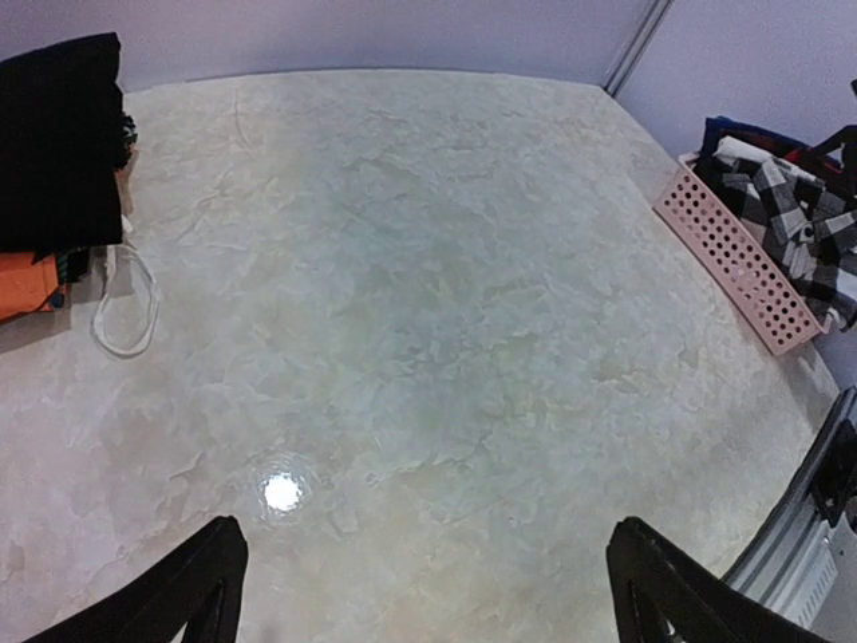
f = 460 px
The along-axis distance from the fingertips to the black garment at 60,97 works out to 0.23 m.
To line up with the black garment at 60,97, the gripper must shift left.
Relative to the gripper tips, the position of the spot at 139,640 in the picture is lower.
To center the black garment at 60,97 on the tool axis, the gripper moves 0.28 m to the left and 0.14 m up.
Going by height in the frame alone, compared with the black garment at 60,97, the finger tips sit lower.
